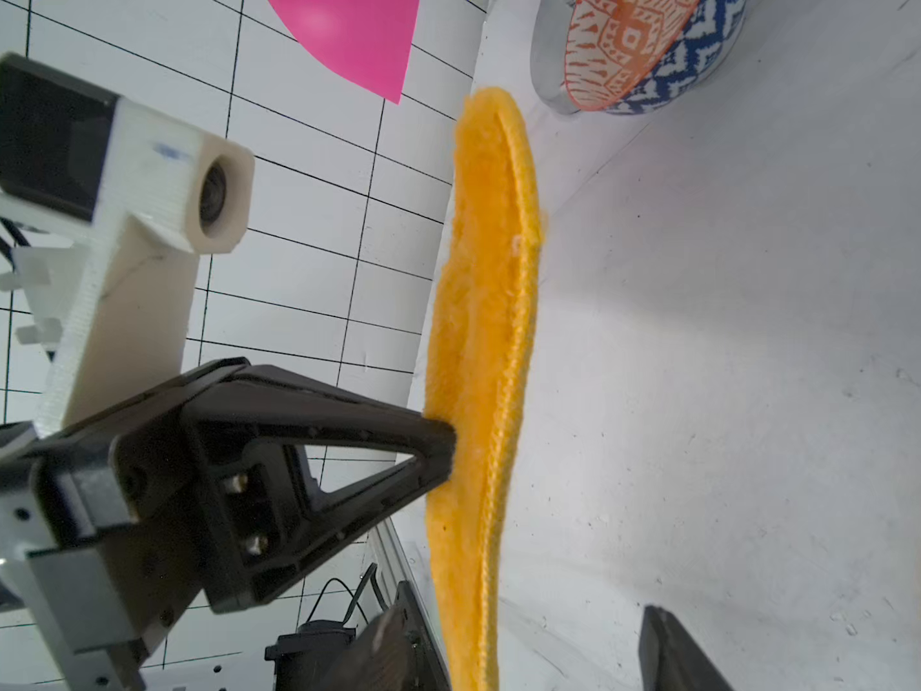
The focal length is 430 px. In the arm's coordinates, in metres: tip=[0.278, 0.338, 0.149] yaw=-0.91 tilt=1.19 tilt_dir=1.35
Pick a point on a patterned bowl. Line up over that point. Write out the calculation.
Patterned bowl: pixel (670, 60)
Spot straight below the gripper: (825, 603)
Error right in the image ~ 0.005 m (as if seen from straight overhead; perspective puts the point's pixel left of the landing spot)
Error up in the image ~ 0.215 m
Image right, in the arm's axes = (cos(yaw), sin(yaw)) = (cos(-0.91), sin(-0.91)) = (0.614, -0.790)
Image up, in the arm's axes = (-sin(yaw), cos(yaw)) = (0.790, 0.614)
Move = error right * image right + error up * image up = 0.005 * (0.614, -0.790) + 0.215 * (0.790, 0.614) = (0.173, 0.128) m
Target = tip + move = (0.278, 0.338) + (0.173, 0.128) = (0.451, 0.466) m
Distance to move = sqrt(0.173**2 + 0.128**2) = 0.215 m
Lined up before moving (within 0.02 m)? 0.215 >= 0.02, so no
